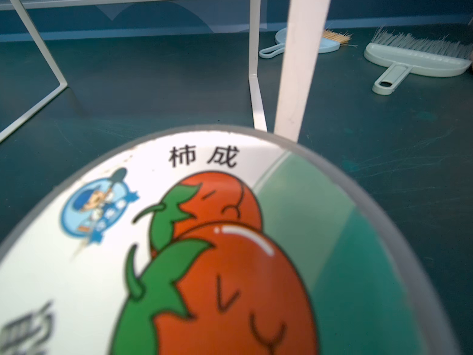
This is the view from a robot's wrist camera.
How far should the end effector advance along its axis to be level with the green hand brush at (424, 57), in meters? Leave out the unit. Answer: 0.252
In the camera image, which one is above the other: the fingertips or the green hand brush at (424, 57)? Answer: the green hand brush at (424, 57)
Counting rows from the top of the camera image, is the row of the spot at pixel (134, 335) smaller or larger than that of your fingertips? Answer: larger
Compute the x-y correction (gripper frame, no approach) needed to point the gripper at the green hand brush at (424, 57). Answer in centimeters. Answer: right: 28.4 and up: 8.7
